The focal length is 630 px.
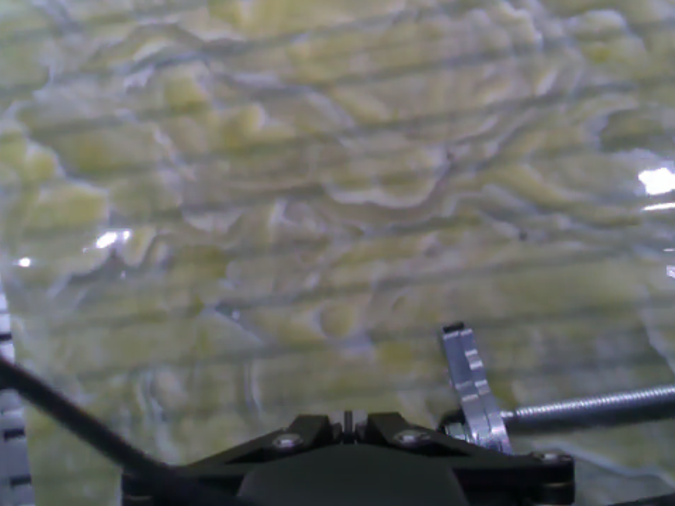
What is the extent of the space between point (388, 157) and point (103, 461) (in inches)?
13.10

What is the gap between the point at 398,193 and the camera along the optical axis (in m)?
0.490

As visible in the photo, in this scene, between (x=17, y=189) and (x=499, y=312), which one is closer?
(x=499, y=312)

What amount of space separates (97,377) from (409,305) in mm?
257

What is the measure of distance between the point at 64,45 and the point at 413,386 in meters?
0.391

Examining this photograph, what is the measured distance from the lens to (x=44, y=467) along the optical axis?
1.735 feet

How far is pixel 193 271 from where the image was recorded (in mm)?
512

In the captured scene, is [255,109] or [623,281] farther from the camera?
[255,109]

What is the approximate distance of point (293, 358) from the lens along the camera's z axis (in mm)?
502

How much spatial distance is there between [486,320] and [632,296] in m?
0.108

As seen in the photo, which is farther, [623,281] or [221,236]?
[221,236]

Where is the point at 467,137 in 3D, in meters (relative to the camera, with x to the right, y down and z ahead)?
(0.099, -0.088, 0.483)

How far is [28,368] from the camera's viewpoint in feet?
1.740

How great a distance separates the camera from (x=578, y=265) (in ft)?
1.550

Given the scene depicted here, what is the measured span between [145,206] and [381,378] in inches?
9.12

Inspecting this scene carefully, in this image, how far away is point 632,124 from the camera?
467 mm

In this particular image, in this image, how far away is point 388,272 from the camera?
0.491m

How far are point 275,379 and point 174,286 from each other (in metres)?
0.110

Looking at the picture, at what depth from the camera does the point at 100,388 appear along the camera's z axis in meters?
0.523

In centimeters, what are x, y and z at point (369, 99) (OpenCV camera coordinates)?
(2.5, -11.9, 49.2)

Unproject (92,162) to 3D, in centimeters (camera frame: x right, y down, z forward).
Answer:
(-19.7, -7.3, 52.2)
